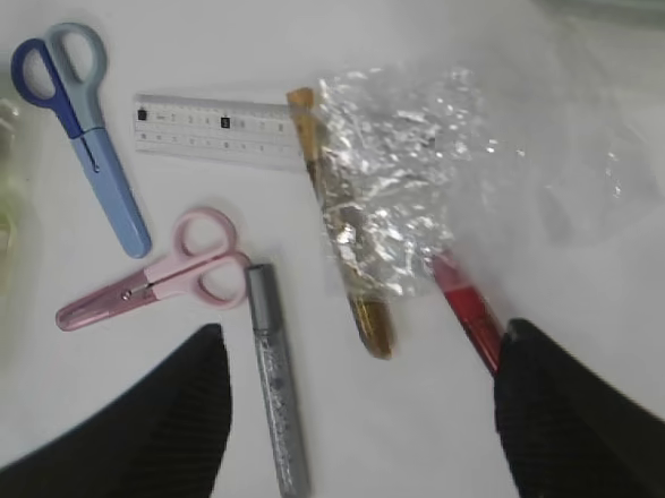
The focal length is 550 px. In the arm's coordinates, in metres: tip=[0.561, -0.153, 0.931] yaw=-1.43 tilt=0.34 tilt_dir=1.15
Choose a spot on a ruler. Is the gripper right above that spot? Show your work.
Ruler: pixel (250, 134)
Going straight down, the gripper lands at: (441, 203)
Error right in the picture ≈ -0.091 m
Error up in the picture ≈ 0.029 m
Picture right, in the arm's axes = (cos(yaw), sin(yaw)) = (cos(-1.43), sin(-1.43)) = (0.140, -0.990)
Picture up, in the arm's axes = (-sin(yaw), cos(yaw)) = (0.990, 0.140)
Move = error right × picture right + error up × picture up = -0.091 × (0.140, -0.990) + 0.029 × (0.990, 0.140) = (0.016, 0.094) m
New position = tip + move = (0.561, -0.153) + (0.016, 0.094) = (0.577, -0.059) m
Distance to move = √(0.016² + 0.094²) = 0.095 m
Lined up (within 0.02 m)? 0.095 ≥ 0.02, so no
